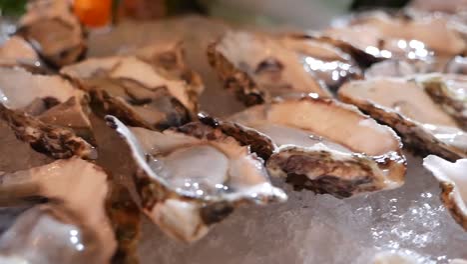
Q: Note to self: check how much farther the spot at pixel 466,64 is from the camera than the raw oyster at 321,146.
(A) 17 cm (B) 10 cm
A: B
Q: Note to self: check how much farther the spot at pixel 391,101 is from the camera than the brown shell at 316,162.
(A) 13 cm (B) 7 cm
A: B
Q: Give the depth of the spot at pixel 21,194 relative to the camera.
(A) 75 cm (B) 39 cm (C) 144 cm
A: B
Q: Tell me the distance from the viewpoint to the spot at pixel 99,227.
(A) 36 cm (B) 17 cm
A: A
